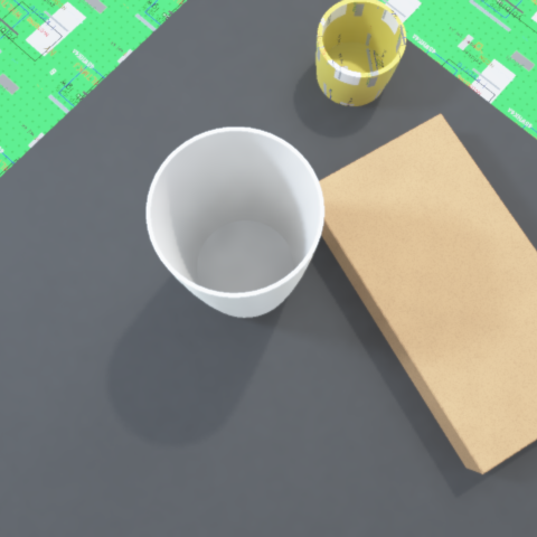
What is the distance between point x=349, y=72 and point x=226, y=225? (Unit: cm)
13.4 cm

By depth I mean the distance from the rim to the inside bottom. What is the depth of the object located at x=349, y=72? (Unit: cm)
4.3 cm

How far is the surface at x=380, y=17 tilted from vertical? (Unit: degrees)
2 deg

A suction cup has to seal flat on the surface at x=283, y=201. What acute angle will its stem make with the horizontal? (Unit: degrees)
3 deg

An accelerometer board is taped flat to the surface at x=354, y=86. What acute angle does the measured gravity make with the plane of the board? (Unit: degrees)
3 deg

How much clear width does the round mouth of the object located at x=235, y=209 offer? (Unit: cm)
8.2 cm

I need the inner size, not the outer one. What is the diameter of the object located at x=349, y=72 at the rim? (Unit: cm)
5.4 cm

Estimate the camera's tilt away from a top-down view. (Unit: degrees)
12 deg

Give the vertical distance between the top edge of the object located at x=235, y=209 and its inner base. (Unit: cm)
13.1 cm

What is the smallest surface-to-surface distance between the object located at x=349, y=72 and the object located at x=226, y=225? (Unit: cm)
10.0 cm

